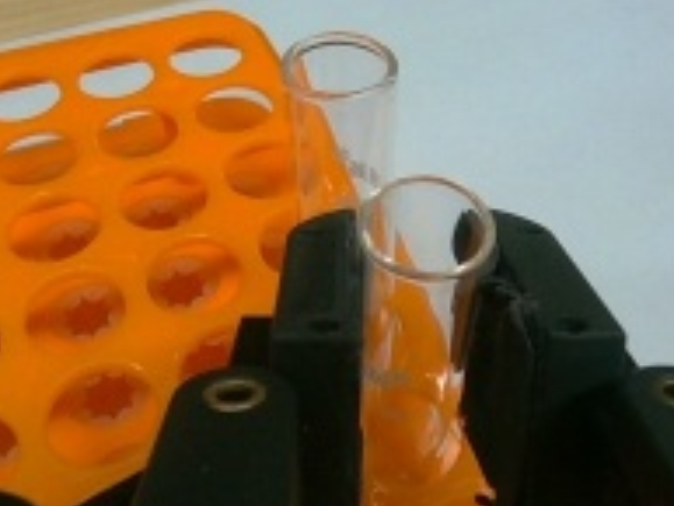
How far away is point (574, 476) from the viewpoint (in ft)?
0.262

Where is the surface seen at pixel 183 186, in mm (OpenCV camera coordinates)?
(-33, -14, 163)

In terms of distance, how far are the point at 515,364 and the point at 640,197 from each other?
0.171m

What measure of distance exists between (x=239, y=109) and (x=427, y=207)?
11.1 cm

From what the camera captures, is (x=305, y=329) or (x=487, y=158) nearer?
(x=305, y=329)

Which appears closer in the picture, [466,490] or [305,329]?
[305,329]

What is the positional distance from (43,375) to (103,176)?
50mm

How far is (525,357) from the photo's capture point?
0.077 m

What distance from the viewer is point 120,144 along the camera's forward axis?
0.573 ft

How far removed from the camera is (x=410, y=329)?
0.285ft

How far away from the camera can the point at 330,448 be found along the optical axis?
0.262 ft

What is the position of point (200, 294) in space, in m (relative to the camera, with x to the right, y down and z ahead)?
(-0.026, 0.008, 0.146)

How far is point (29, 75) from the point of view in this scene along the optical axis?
183 mm

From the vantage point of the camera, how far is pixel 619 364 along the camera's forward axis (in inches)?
2.97

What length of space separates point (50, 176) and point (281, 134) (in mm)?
52

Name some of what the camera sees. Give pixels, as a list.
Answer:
- clear uncapped glass tube (413, 291)

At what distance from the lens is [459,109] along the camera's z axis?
254 mm

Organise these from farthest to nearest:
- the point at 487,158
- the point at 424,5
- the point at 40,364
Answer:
the point at 424,5 → the point at 487,158 → the point at 40,364
